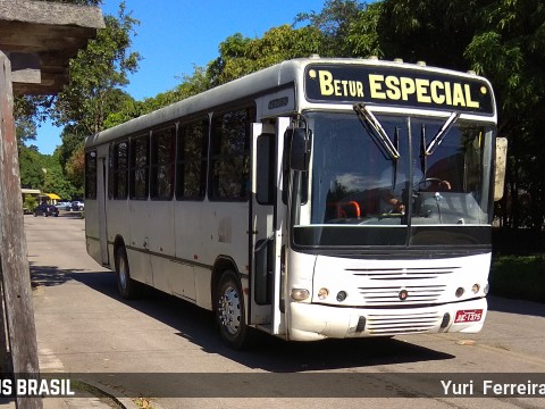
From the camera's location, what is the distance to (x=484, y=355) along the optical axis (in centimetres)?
846

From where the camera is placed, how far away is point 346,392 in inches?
263

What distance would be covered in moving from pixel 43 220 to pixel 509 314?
5337 centimetres

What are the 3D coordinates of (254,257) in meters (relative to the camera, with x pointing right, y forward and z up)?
(-0.20, 7.66, -0.59)

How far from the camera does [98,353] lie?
28.2 feet

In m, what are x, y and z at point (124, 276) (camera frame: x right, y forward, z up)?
(-2.92, 13.50, -1.42)

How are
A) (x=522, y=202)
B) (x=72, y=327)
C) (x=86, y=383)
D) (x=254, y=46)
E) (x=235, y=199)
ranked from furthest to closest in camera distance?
1. (x=254, y=46)
2. (x=522, y=202)
3. (x=72, y=327)
4. (x=235, y=199)
5. (x=86, y=383)

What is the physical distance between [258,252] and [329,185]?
111 cm

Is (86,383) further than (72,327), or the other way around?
(72,327)

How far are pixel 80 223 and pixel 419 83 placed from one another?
50.5m

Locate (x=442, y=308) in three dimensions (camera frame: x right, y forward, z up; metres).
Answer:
(1.83, 7.44, -1.12)

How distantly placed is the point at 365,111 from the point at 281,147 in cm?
97

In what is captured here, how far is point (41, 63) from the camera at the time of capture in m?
5.47

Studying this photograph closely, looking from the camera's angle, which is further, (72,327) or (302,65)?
(72,327)

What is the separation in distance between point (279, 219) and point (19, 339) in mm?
3525

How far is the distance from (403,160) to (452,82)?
1.25m

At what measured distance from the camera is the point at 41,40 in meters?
4.73

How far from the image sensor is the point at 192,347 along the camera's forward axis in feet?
29.3

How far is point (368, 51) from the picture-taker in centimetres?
1767

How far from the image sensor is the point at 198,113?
9.69 m

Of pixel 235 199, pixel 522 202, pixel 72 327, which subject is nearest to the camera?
pixel 235 199

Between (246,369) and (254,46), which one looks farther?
(254,46)

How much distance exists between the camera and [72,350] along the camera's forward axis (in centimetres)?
880
